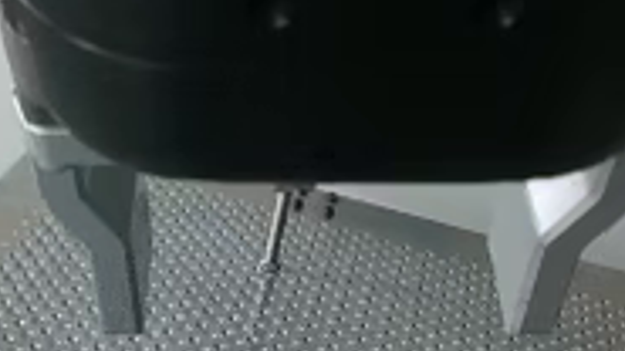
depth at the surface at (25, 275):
772 mm.
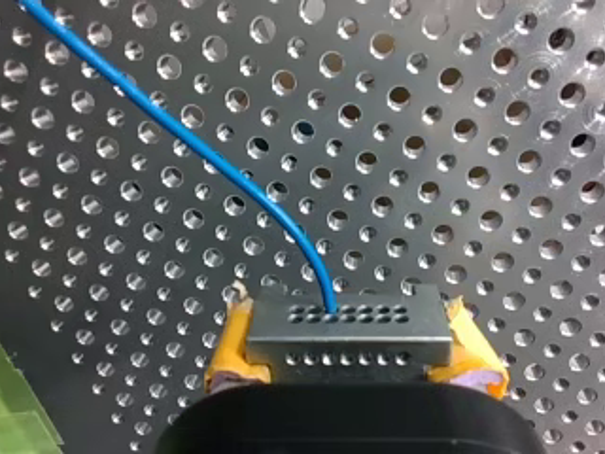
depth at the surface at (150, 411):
302 mm.
